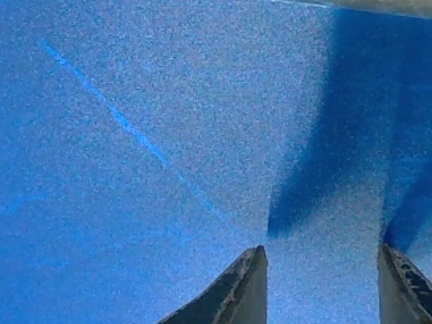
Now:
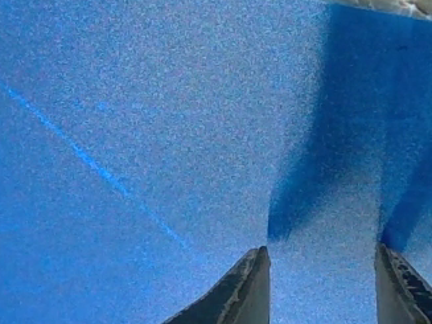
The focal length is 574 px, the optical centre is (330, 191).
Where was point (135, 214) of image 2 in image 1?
[172, 186]
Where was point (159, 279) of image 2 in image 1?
[191, 256]
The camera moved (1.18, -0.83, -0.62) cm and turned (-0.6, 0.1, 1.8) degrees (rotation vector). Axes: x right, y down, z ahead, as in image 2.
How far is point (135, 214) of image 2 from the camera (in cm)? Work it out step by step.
Same point in image 1: (172, 186)
Lens distortion: small
Without the rotation = (172, 186) rotated by (0.6, -0.1, -1.8) degrees = (171, 185)
Disparity in x = 171 - 135 = 36 px
Pixels from centre = 171 - 330 = -159 px
Depth = (focal length · move right - pixels from centre · move ahead) / disparity = (574 · 1.18 - (-159) · (-0.62)) / 36 = (677.32 - 98.58) / 36 = 578.74 / 36 = 16.1 cm
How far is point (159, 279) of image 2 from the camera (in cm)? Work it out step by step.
Same point in image 1: (191, 256)
Lens distortion: small
Without the rotation = (191, 256) rotated by (0.6, -0.1, -1.8) degrees = (192, 254)
Disparity in x = 192 - 159 = 33 px
Pixels from centre = 192 - 330 = -138 px
Depth = (focal length · move right - pixels from centre · move ahead) / disparity = (574 · 1.18 - (-138) · (-0.62)) / 33 = (677.32 - 85.56) / 33 = 591.76 / 33 = 17.9 cm
